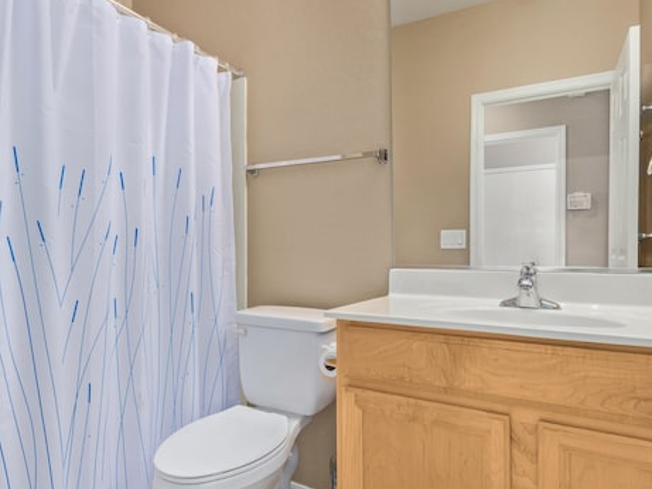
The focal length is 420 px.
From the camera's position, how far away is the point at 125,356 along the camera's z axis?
137 centimetres

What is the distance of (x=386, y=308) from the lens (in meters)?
1.25

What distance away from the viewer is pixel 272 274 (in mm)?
1903

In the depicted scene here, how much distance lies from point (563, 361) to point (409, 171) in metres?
0.89

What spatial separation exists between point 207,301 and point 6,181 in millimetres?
867

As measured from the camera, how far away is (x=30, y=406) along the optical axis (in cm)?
108

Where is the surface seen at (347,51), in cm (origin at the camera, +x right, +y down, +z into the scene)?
(8, -77, 172)

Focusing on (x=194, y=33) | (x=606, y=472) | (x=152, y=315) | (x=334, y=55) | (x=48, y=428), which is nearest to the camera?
(x=606, y=472)

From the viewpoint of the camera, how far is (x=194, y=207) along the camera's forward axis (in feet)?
5.37

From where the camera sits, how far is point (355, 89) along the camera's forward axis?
5.61ft

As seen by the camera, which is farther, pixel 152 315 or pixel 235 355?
pixel 235 355

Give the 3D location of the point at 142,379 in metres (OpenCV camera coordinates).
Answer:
(-0.64, 0.47, 1.41)

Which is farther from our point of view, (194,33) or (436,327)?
(194,33)

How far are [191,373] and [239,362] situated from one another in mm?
193

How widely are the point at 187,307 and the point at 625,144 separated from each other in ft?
5.19

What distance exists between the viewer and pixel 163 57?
151 cm

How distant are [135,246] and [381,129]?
1007 mm

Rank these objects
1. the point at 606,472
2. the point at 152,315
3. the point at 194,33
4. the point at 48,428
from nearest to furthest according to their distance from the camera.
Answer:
the point at 606,472, the point at 48,428, the point at 152,315, the point at 194,33

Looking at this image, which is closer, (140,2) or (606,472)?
(606,472)

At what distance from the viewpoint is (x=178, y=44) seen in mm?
1599

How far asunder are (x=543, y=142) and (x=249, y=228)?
1.21 meters

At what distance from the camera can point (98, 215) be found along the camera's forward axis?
126cm

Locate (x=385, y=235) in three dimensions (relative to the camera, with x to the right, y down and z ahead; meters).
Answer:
(0.22, -0.03, 1.66)
